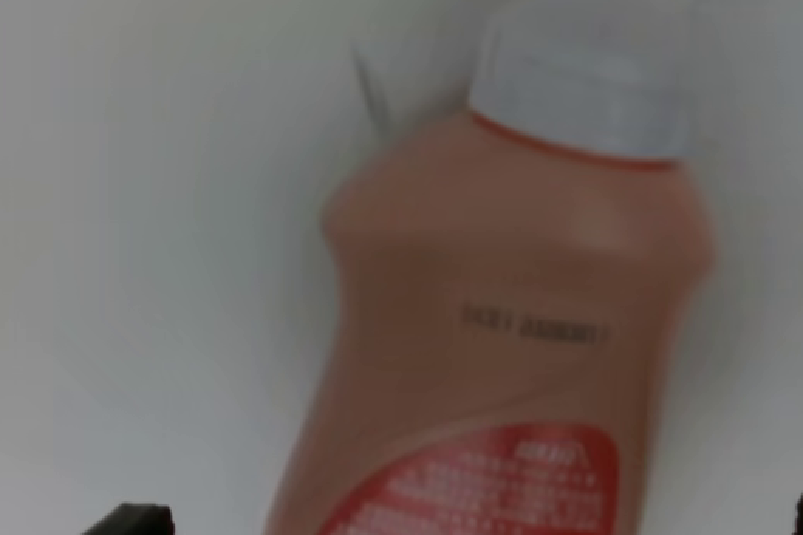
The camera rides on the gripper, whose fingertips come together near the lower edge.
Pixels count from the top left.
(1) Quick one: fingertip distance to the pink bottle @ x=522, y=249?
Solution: 3.8 centimetres.
